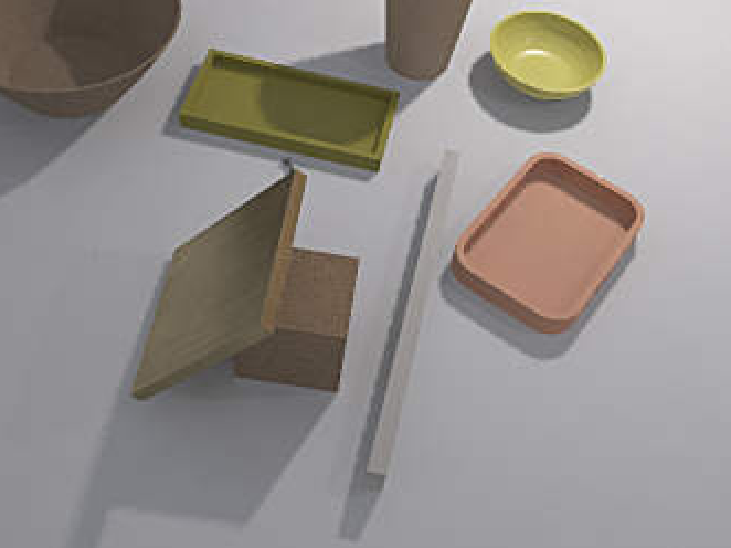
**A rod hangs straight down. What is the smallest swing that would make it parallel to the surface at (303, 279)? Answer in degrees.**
90

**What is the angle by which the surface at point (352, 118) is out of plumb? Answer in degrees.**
90

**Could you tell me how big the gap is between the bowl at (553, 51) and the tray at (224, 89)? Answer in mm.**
79

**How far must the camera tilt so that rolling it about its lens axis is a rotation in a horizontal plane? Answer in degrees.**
36

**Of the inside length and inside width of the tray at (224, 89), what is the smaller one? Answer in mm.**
63

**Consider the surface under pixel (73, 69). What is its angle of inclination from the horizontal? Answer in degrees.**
0

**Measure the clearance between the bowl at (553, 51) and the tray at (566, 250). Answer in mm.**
54

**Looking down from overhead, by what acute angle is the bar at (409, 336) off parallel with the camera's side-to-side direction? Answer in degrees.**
77

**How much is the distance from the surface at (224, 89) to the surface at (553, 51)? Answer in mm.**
270

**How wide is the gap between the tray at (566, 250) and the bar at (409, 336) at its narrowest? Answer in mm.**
11

